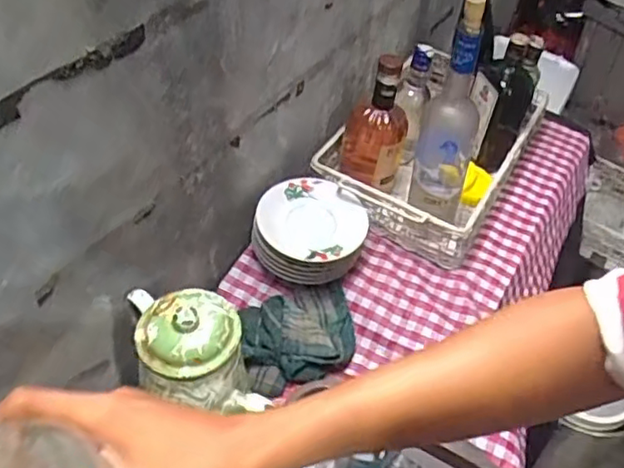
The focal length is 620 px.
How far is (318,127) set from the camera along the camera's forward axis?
3.133ft

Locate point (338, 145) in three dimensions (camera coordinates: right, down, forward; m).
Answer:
(0.042, -0.141, 0.981)

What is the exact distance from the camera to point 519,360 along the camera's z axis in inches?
14.38

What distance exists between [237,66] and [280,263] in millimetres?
265

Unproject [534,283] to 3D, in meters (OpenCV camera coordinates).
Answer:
(0.353, 0.079, 0.967)

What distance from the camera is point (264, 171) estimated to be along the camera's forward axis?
2.846 feet

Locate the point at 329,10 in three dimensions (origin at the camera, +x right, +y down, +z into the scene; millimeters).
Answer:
(22, -283, 779)

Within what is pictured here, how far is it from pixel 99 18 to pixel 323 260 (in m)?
0.416

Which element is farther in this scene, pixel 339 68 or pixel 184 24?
pixel 339 68

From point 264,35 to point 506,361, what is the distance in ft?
1.582

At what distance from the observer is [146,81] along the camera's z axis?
563 mm

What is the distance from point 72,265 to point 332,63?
468 mm

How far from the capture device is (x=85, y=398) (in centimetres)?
34.1

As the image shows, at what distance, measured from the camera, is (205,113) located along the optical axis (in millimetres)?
671

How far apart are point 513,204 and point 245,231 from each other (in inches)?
17.22

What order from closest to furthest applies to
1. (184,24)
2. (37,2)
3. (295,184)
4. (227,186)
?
(37,2), (184,24), (227,186), (295,184)

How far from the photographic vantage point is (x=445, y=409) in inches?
14.61

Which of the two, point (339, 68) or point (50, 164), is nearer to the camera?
point (50, 164)

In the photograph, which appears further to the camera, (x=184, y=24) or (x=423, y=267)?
(x=423, y=267)

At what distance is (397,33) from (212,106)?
0.625 meters

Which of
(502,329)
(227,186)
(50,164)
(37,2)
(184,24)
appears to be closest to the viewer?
(502,329)

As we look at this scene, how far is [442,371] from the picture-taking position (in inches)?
14.56

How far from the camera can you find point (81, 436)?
0.330m
